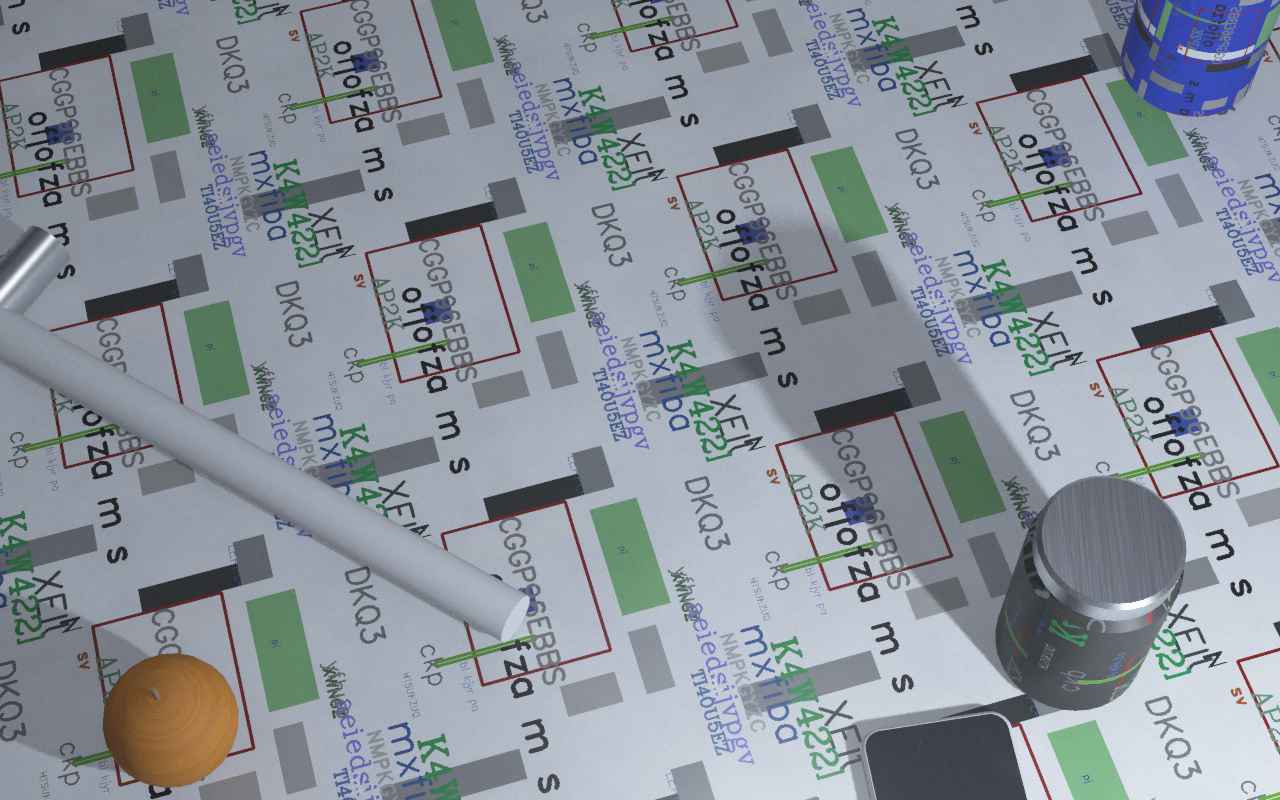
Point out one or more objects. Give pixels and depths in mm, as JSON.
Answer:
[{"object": "jar", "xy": [1090, 592], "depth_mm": 860}]

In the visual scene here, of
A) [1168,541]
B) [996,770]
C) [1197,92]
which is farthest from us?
[1197,92]

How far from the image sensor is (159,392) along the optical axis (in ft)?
3.365

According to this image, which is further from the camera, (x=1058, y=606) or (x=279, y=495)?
(x=279, y=495)

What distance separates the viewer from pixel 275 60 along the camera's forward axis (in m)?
1.153

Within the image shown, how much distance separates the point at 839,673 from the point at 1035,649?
9.9cm

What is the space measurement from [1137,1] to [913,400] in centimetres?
25.3

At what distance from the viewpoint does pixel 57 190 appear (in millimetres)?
1111

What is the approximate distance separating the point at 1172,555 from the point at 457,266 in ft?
1.339

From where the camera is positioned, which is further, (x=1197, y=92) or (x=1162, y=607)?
(x=1197, y=92)

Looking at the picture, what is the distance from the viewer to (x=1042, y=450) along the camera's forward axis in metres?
1.025

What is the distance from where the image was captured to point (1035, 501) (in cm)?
101.1

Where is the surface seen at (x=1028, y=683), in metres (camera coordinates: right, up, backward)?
(0.178, -0.130, -0.945)

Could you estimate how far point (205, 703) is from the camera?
913 mm

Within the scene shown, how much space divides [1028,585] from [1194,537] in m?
0.152

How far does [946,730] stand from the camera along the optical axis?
0.945m

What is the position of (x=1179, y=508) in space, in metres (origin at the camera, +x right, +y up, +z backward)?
(0.263, -0.053, -1.008)

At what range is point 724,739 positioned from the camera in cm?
95.3
